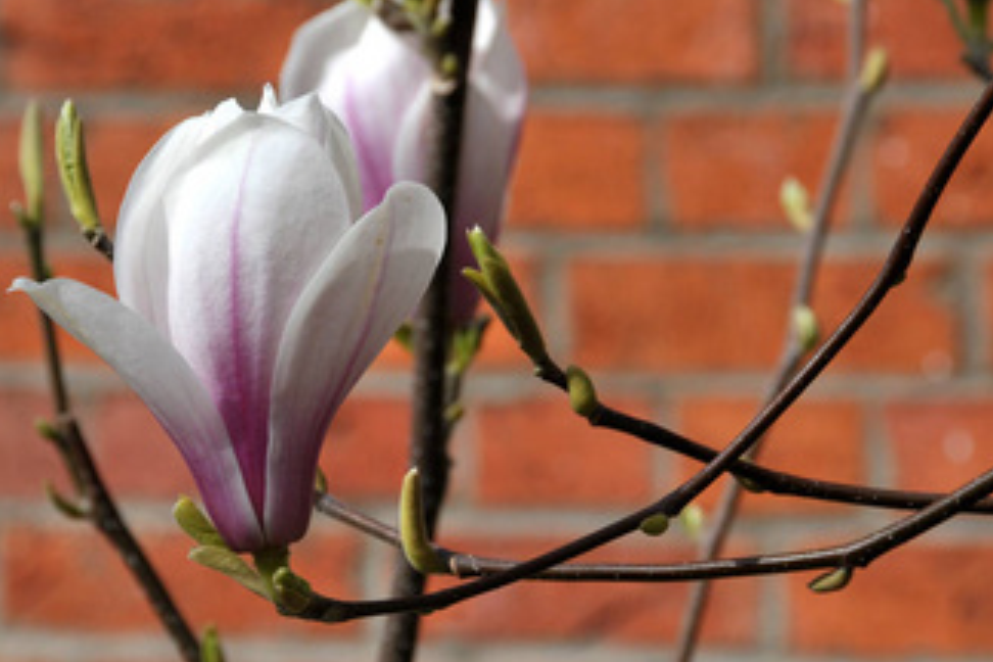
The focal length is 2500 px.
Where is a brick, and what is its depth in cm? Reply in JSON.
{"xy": [746, 314], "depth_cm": 138.3}
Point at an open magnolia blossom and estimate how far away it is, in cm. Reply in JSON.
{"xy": [252, 301], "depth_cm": 53.1}
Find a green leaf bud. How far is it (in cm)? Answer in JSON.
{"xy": [75, 170], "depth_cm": 57.3}
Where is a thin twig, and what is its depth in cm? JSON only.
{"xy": [792, 387], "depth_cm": 52.1}
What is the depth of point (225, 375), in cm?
54.3
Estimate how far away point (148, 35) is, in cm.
142.3
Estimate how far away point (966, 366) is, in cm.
136.8
